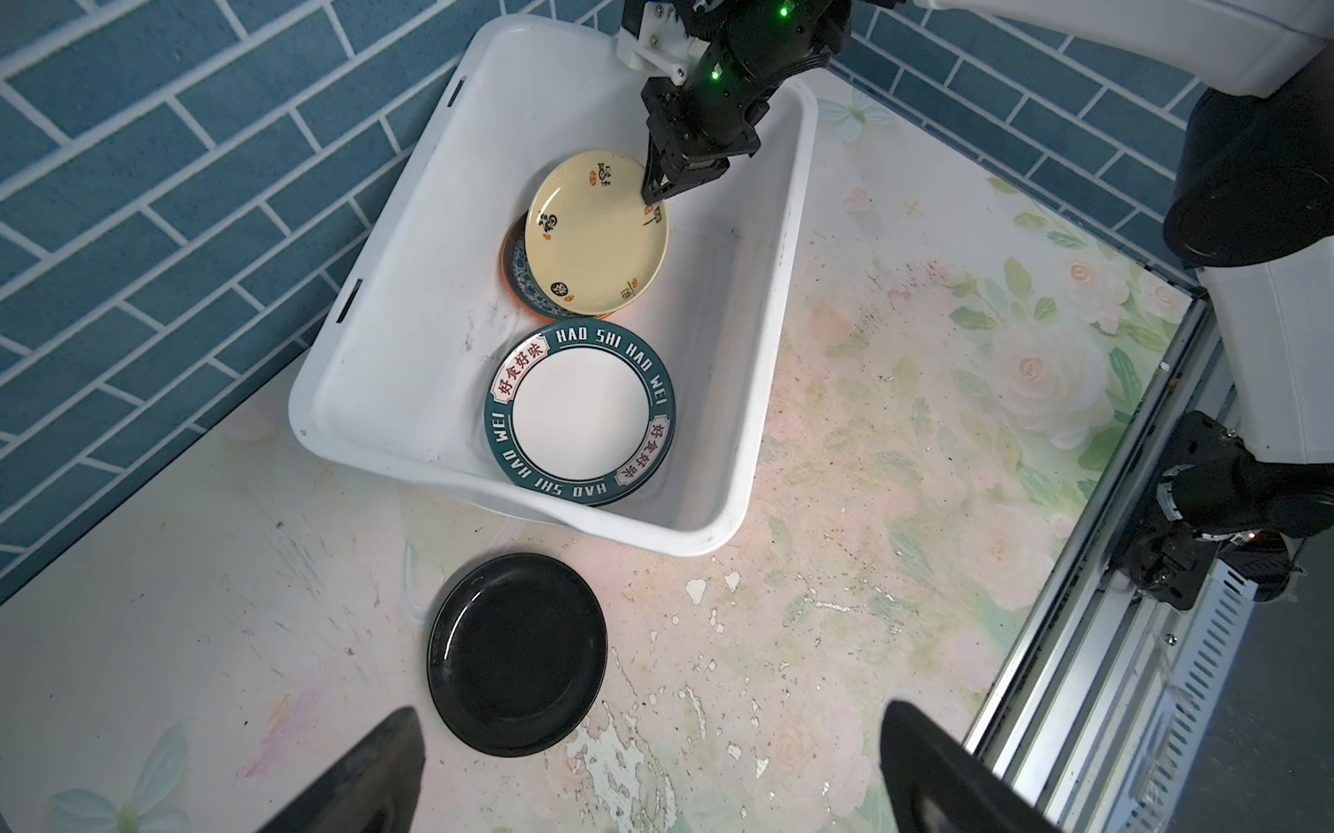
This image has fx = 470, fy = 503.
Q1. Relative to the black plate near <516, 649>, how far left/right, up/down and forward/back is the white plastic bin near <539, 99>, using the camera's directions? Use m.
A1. 0.005m to the right, then 0.483m up, then 0.059m forward.

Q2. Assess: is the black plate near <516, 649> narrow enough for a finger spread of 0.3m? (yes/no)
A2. Yes.

